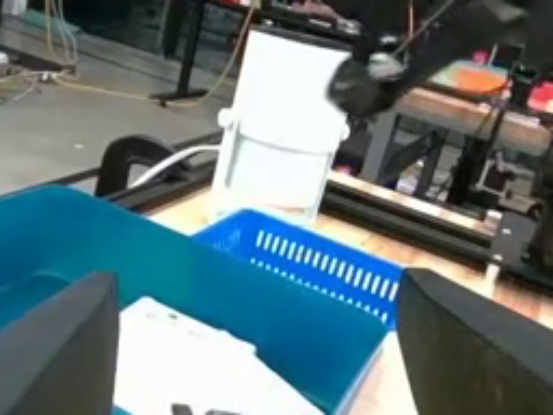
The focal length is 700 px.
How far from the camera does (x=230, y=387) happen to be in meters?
0.380

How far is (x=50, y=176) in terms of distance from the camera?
9.414ft

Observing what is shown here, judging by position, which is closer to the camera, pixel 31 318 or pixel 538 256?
pixel 31 318

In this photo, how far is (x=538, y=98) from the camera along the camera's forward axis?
211.7 cm

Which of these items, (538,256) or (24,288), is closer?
(24,288)

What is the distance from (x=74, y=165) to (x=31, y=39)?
190.7 centimetres

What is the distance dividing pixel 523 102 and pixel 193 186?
5.265ft

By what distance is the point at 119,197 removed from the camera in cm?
67.0

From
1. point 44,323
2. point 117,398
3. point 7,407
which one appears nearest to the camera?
point 7,407

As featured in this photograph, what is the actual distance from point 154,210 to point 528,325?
1.982 ft

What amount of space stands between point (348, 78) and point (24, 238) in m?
0.243

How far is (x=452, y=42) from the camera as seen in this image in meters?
0.407

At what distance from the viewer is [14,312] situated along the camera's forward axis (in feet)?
1.450

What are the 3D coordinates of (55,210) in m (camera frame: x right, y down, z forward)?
(-0.157, 0.002, 0.483)

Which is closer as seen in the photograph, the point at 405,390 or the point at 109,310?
the point at 109,310

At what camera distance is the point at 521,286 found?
735mm

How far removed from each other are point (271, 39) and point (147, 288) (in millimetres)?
254

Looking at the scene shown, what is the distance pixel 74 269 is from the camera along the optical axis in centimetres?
49.8

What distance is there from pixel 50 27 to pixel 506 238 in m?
4.428

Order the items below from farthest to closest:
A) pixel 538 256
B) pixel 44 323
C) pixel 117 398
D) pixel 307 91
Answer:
pixel 538 256 > pixel 307 91 > pixel 117 398 > pixel 44 323

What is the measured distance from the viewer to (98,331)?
0.088 metres

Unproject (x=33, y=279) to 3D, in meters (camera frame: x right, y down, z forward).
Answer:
(-0.174, 0.052, 0.485)

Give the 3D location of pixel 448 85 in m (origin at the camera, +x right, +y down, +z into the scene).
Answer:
(0.509, -0.369, 2.156)
